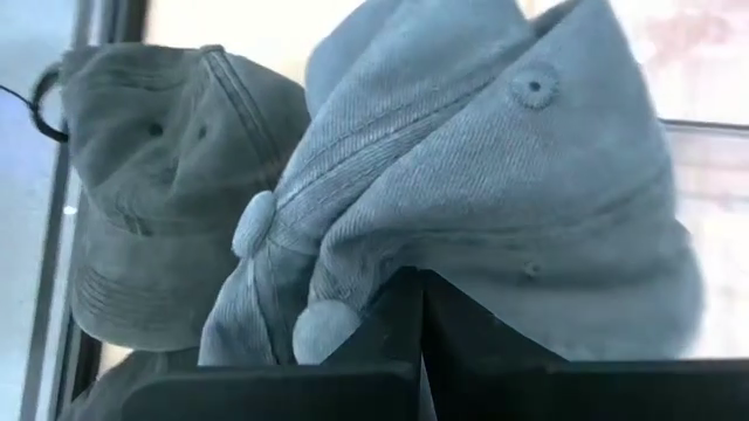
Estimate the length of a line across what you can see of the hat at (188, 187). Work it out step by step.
Real size: about 20.5 cm
Opposite edges: (182, 49), (196, 346)
Apparent size = sqrt((196 - 182)^2 + (346 - 49)^2) = 297 px
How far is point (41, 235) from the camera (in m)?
1.446
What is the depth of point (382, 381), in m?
0.035
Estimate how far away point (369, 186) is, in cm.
9.4
